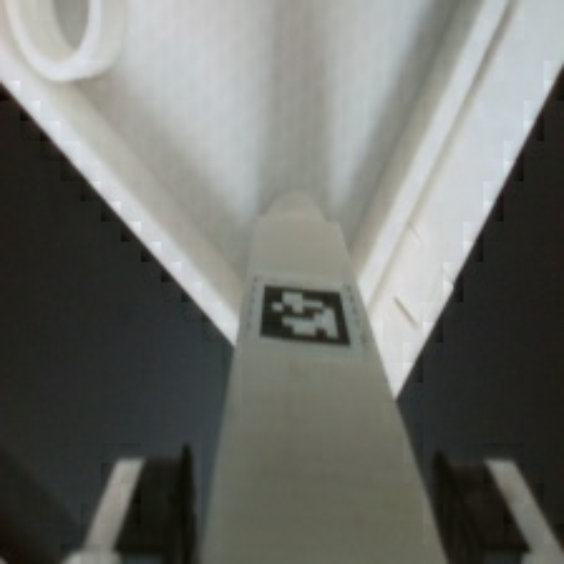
Okay, the surface at (x=343, y=394) versus the surface at (x=351, y=187): which one's closer to the camera?
a) the surface at (x=343, y=394)
b) the surface at (x=351, y=187)
a) the surface at (x=343, y=394)
Which has more distance from the camera: the surface at (x=101, y=71) or the surface at (x=59, y=315)?
a) the surface at (x=101, y=71)
b) the surface at (x=59, y=315)
b) the surface at (x=59, y=315)
Would you say the surface at (x=313, y=107) lies more than 10 cm from where the camera is?
a) No
b) Yes
b) Yes
camera to the surface at (x=497, y=240) distance pls
a) 37.9 cm
b) 17.7 cm
b) 17.7 cm
How much distance lies between the surface at (x=351, y=187) and the surface at (x=313, y=107), point to point?
a) 5.3 cm
b) 2.5 cm
b) 2.5 cm
The surface at (x=512, y=399) — depth?
a) 31.5 cm
b) 19.1 cm
c) 7.0 cm
d) 11.5 cm
b) 19.1 cm
